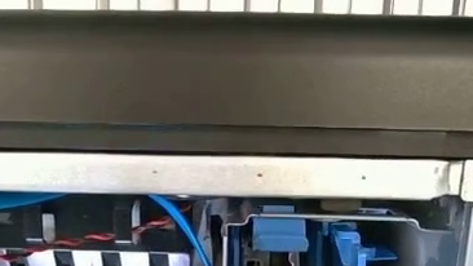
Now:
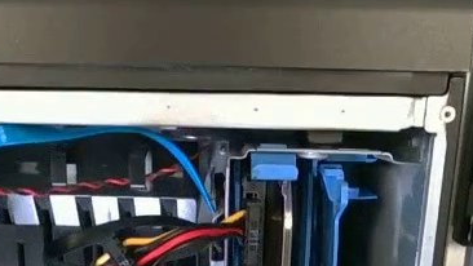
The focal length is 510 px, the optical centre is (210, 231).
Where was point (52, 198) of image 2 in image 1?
[27, 254]
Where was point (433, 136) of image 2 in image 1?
[471, 205]
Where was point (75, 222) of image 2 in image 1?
out of view
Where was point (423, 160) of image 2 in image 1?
[454, 227]
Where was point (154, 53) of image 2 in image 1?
[137, 109]
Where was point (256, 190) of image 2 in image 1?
[258, 258]
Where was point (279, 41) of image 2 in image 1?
[288, 95]
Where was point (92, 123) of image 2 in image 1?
[63, 190]
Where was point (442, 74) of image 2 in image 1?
out of view
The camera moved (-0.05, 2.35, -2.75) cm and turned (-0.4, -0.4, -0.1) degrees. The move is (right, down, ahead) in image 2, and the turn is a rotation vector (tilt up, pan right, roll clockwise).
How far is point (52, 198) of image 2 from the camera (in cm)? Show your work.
In image 1: (27, 254)
Lens distortion: small
Without the rotation = (27, 254) rotated by (0.4, 0.4, 0.1) degrees = (31, 250)
Disparity in y = 250 − 198 = 52 px
Pixels from centre = 250 − 231 = 19 px
Depth = (focal length × move down − pixels from centre × move ahead) / disparity = (510 × 2.35 − 19 × (-2.75)) / 52 = (1198.5 − (-52.25)) / 52 = 1250.75 / 52 = 24.1 cm
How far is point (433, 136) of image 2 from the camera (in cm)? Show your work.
In image 1: (471, 205)
Lens distortion: small
Without the rotation = (471, 205) rotated by (0.4, 0.4, 0.1) degrees = (476, 202)
Disparity in y = 202 − 136 = 66 px
Pixels from centre = 202 − 231 = -29 px
Depth = (focal length × move down − pixels from centre × move ahead) / disparity = (510 × 2.35 − (-29) × (-2.75)) / 66 = (1198.5 − 79.75) / 66 = 1118.75 / 66 = 17.0 cm
